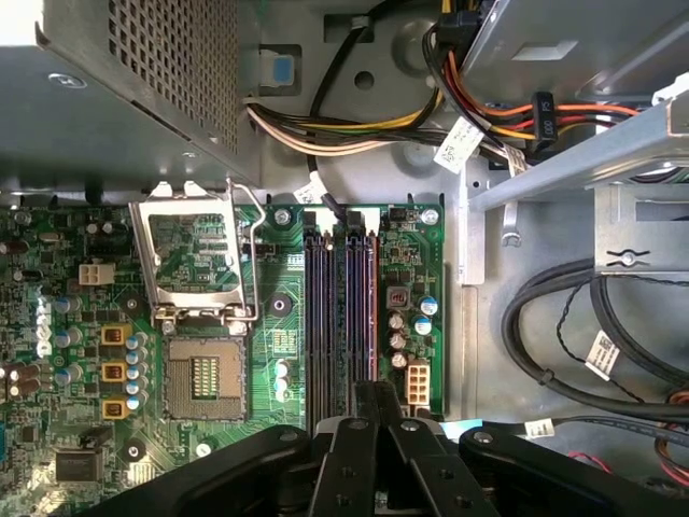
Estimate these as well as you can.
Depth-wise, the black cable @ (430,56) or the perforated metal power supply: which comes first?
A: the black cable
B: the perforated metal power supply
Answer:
B
